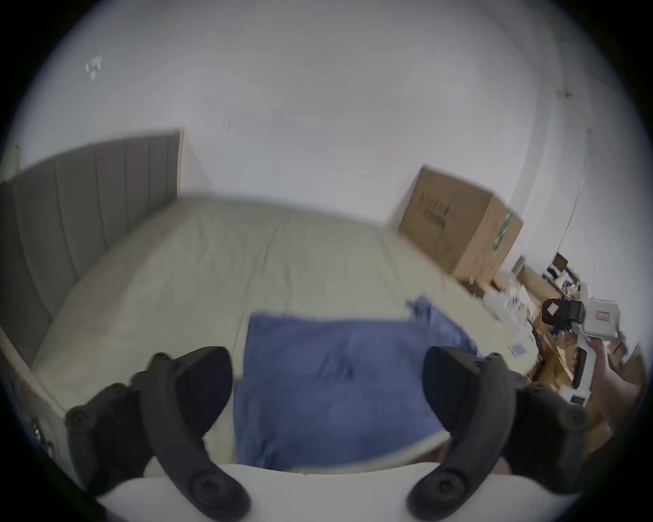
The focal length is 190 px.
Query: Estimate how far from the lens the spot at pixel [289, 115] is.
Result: 82.8 centimetres
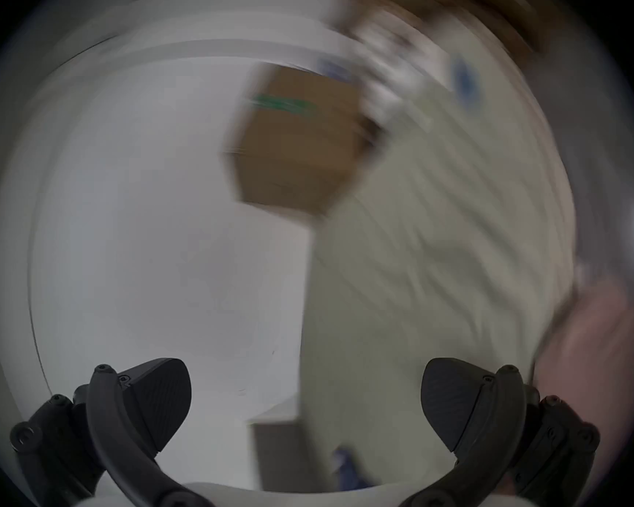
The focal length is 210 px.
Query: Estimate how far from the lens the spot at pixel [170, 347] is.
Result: 97.5 centimetres
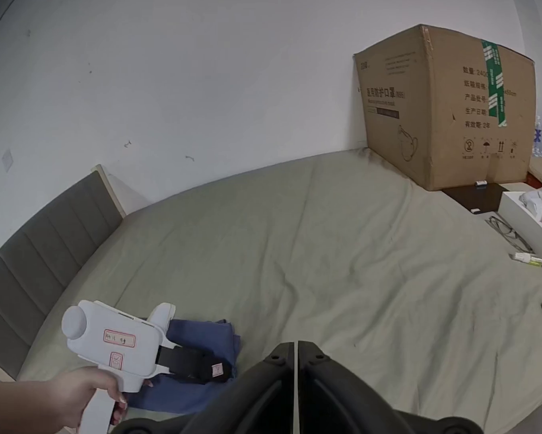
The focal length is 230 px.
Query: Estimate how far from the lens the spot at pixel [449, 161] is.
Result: 52.2 centimetres
